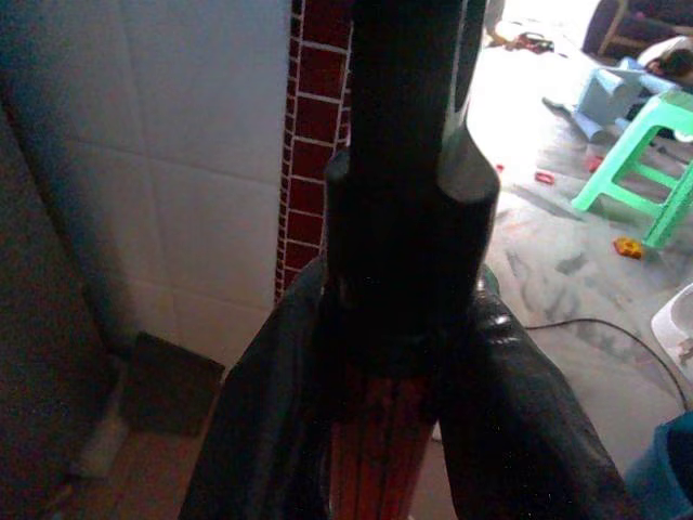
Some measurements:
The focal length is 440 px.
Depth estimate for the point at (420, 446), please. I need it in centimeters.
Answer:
About 8.8 cm.
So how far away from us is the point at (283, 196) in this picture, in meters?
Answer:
About 0.536 m.
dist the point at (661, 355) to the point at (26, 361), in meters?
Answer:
About 1.287 m.
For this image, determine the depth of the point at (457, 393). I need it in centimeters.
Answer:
About 6.7 cm.
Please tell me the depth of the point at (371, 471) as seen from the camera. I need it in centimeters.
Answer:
About 9.1 cm.
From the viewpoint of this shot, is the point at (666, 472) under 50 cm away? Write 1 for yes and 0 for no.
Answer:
0
